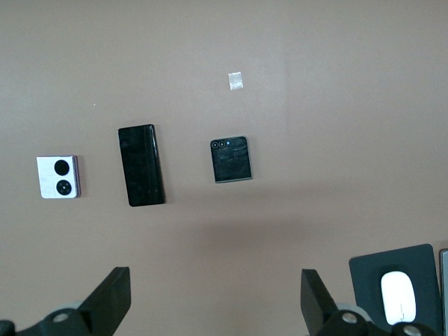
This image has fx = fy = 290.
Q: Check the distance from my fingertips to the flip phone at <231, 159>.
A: Roughly 0.398 m.
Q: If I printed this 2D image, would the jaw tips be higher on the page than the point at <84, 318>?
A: Yes.
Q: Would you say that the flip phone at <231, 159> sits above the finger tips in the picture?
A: Yes.
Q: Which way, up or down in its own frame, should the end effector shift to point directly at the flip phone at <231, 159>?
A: In gripper coordinates, the vertical direction toward the flip phone at <231, 159> is up.
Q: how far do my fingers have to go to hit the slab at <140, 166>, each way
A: Approximately 0.173 m left, 0.025 m up and 0.403 m forward.
